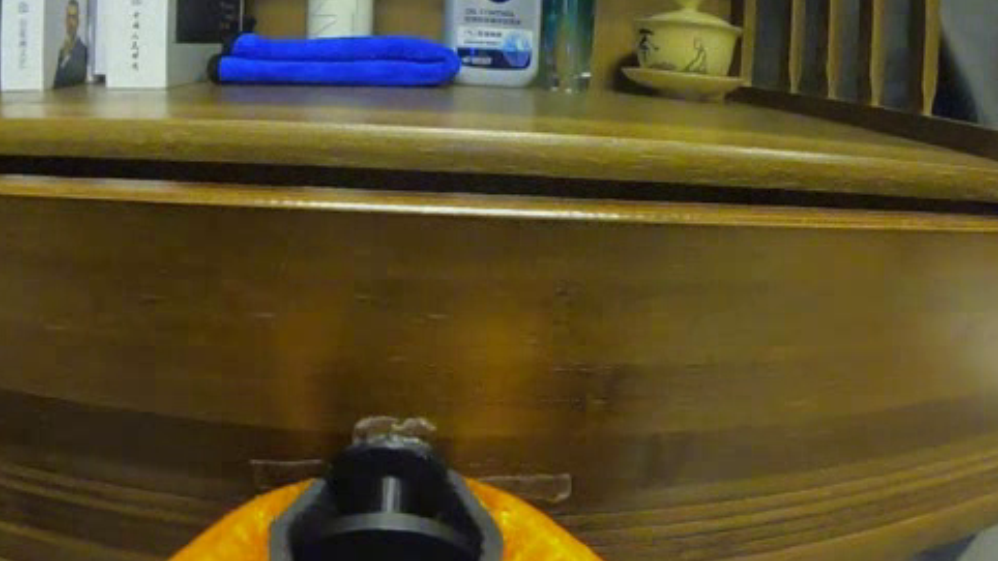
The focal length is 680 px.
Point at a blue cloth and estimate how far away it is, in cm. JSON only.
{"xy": [346, 58], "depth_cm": 36.7}
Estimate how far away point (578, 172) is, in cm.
19.4
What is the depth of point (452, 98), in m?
0.308
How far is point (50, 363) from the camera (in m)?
0.147
